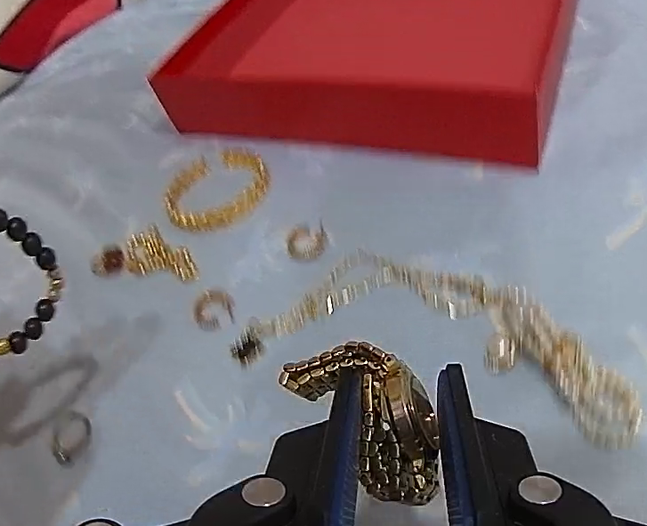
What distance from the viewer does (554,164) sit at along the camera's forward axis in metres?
0.254

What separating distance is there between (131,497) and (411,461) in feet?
0.442

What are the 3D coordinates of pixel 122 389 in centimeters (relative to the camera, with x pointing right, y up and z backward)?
(-8.9, -5.5, -22.7)

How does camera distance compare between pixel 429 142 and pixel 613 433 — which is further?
pixel 429 142

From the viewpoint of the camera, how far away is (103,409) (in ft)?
0.726

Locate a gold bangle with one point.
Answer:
[218, 189]

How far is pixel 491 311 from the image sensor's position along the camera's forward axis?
0.208m

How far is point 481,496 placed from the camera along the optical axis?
77 millimetres

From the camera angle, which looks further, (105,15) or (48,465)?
(105,15)

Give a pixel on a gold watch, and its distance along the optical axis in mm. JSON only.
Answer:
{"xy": [399, 436], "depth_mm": 107}

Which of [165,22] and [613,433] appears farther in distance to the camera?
[165,22]

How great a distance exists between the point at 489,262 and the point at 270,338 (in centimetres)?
9.7

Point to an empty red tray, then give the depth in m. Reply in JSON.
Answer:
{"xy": [345, 119], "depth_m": 0.283}

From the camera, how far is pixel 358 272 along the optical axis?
9.42 inches

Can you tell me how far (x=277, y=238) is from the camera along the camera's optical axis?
0.267m

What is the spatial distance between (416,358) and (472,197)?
9.1 cm

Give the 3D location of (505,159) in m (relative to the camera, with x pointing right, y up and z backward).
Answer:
(0.088, 0.051, -0.257)

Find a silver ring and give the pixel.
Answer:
(71,438)

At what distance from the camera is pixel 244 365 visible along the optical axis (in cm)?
22.0

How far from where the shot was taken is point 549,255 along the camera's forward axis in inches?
8.62

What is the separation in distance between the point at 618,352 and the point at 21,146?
0.471 metres

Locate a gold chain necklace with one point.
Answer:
(443,302)
